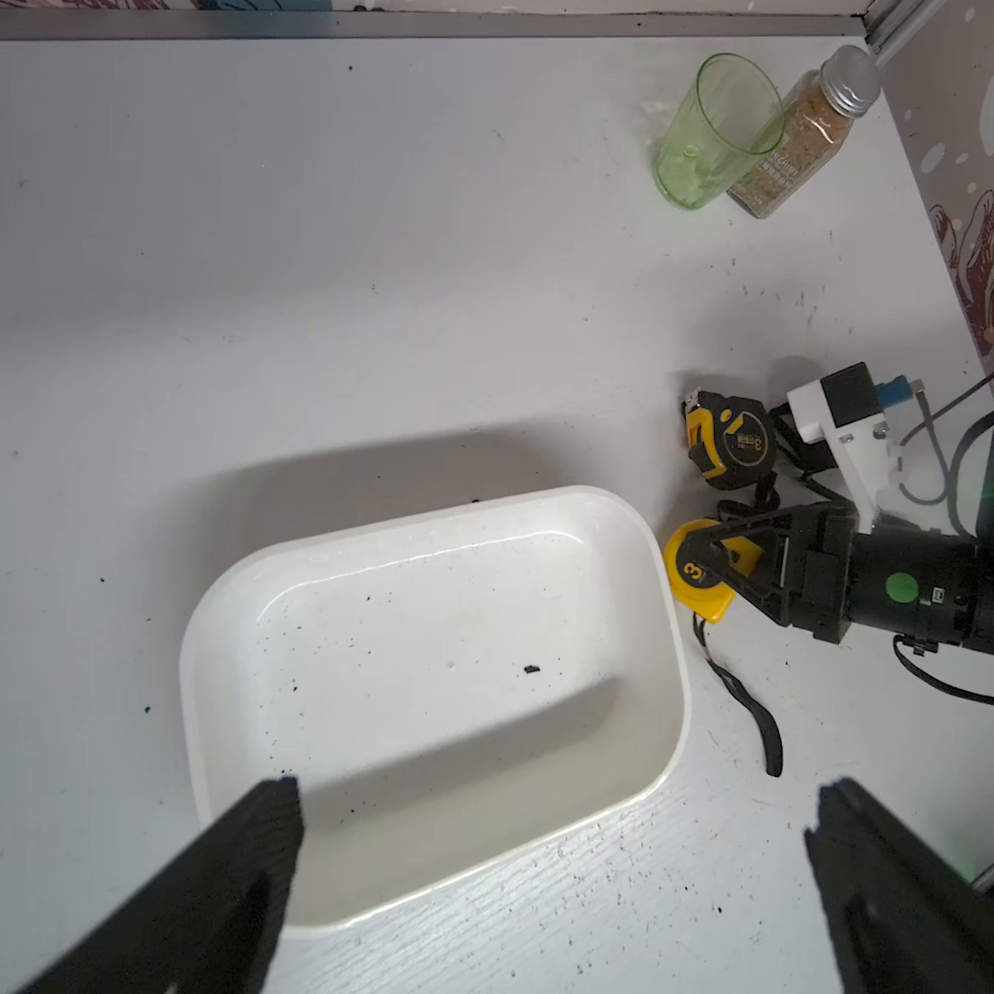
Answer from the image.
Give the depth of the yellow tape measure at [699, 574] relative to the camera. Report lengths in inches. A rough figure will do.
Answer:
I'd say 15 in.
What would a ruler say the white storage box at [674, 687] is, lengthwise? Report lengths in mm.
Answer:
My estimate is 246 mm.
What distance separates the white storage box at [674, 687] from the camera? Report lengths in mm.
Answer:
325 mm.
